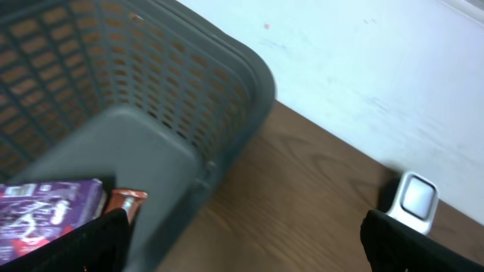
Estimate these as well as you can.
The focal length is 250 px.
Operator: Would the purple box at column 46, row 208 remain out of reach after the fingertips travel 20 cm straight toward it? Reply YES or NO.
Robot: YES
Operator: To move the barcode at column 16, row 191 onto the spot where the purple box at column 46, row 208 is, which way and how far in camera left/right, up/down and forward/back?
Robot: Right 5.1 cm / down 1.8 cm / back 1.3 cm
